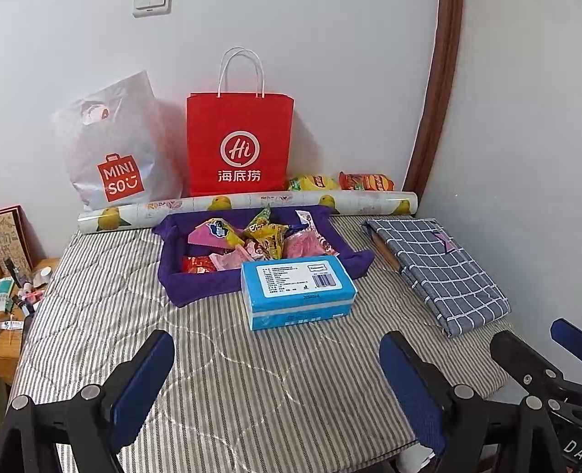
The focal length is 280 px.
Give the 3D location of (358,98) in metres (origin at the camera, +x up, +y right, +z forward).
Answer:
(0.386, 0.191, 0.703)

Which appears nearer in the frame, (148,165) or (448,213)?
(148,165)

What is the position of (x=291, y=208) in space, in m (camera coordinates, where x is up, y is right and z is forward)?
(0.062, 0.000, 0.631)

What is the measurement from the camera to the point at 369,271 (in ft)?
1.75

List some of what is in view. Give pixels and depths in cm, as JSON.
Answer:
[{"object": "purple tray", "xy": [208, 285], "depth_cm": 41.5}, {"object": "striped table", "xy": [235, 373], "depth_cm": 31.9}, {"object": "red paper bag", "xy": [237, 145], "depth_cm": 57.8}, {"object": "white plastic bag", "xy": [114, 149], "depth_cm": 46.4}, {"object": "blue tissue box", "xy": [298, 291], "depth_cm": 37.9}, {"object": "folded checked cloth", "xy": [436, 268], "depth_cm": 52.7}]

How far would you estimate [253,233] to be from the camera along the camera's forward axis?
0.52 meters

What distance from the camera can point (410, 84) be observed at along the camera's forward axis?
0.71m

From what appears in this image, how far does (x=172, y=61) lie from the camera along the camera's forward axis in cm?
51.7

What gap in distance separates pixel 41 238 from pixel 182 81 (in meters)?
0.64

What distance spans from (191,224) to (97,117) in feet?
0.99

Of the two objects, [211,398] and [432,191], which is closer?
[211,398]

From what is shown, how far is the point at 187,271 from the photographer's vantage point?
43.4cm

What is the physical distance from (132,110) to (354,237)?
545mm

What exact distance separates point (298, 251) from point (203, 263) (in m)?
0.17

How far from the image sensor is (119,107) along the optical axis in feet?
1.35

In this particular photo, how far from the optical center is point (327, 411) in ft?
0.95

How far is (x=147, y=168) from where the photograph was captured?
0.52 meters

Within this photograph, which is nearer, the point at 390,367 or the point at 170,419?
the point at 390,367
